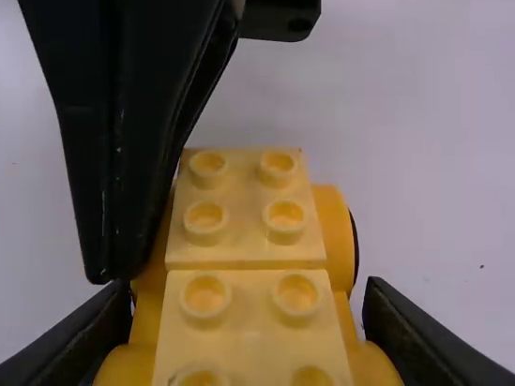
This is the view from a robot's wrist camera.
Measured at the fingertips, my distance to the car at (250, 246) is 27mm.
